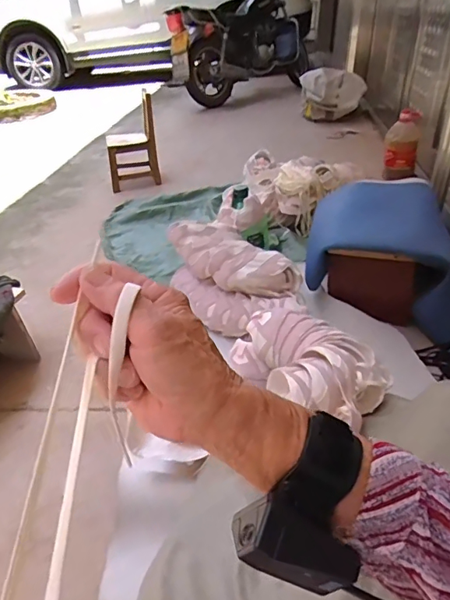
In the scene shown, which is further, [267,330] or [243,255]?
[243,255]

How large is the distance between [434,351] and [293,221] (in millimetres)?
957

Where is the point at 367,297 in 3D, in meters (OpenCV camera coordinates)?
(0.564, -0.011, 1.903)

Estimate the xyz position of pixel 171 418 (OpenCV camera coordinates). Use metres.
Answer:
(-0.031, 0.067, 0.274)

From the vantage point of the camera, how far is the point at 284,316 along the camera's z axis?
1.10m

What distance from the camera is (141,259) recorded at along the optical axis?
1.92 metres

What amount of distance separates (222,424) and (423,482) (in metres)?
0.12

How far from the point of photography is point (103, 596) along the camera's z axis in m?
0.82

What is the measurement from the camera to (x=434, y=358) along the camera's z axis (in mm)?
1381

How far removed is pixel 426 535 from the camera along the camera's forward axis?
26.7 cm

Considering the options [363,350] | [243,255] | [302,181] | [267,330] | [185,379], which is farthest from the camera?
[302,181]

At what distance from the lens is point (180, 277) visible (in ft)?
5.23

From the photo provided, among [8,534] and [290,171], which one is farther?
[290,171]

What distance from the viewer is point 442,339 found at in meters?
1.49

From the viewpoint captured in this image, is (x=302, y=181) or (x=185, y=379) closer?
(x=185, y=379)

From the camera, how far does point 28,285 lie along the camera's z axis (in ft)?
6.17

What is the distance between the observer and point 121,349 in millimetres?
266

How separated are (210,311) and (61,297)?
118.1 cm

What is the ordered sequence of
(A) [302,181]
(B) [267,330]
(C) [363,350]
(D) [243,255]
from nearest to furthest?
(C) [363,350]
(B) [267,330]
(D) [243,255]
(A) [302,181]

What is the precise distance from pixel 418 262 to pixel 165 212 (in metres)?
1.43

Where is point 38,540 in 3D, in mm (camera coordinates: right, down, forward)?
(-372, 480, 958)

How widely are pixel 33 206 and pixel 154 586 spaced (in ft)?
8.15

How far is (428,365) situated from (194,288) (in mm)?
733
